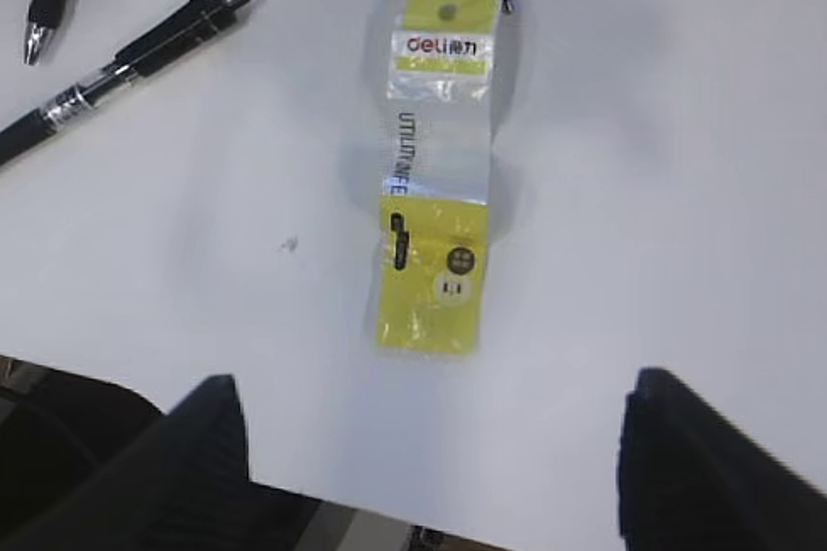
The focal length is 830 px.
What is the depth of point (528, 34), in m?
0.31
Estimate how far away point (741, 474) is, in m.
0.09
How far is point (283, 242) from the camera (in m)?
0.33
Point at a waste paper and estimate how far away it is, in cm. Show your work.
Location: (437, 195)
Edges: (392, 167), (488, 172)
Apparent span = sqrt((488 - 392)^2 + (172 - 167)^2) = 96 px
Actual span ≈ 3.6 cm
Depth = focal length * actual span / apparent span = 830 * 3.6 / 96 = 31.1 cm
